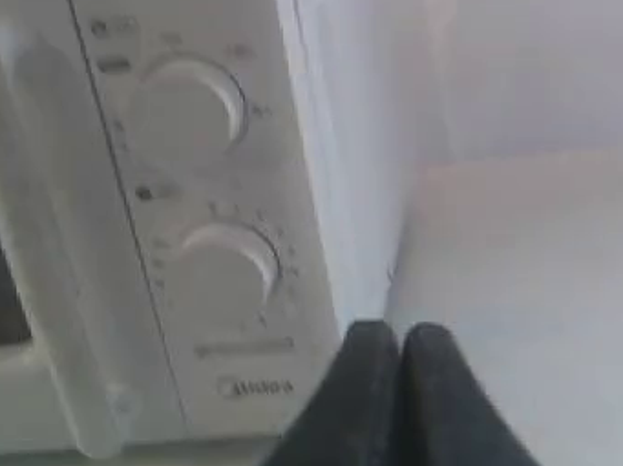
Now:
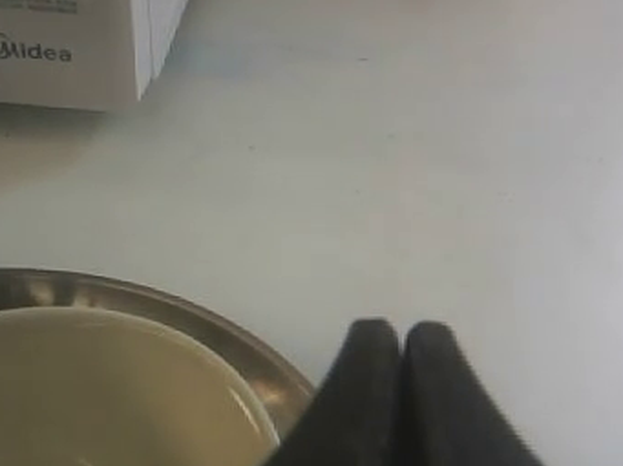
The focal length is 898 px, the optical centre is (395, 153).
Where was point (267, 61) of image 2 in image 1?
[467, 348]
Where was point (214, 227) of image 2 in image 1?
out of view
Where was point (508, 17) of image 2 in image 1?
out of view
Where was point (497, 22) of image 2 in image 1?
out of view
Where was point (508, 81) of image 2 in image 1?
out of view
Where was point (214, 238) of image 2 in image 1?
out of view
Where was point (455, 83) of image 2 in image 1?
out of view
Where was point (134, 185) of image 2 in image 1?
out of view
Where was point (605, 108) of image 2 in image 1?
out of view
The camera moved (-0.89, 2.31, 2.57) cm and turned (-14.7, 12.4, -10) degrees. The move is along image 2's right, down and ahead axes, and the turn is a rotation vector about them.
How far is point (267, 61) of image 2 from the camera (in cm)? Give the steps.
Match in image 1: (467, 348)
Lens distortion: small
With the camera's turn undone = (467, 348) rotated by (14.7, -12.4, 10) degrees = (258, 108)
Disparity in y = 108 - 61 = 47 px
Pixels from centre = 108 - 153 = -45 px
Depth = (focal length × move down - pixels from centre × move ahead) / disparity = (898 × 2.31 - (-45) × 2.57) / 47 = (2074.38 - (-115.65)) / 47 = 2190.03 / 47 = 46.6 cm
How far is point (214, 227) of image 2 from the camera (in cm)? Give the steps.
Match in image 1: out of view, so can't triangulate
Depth ≈ 36.0 cm
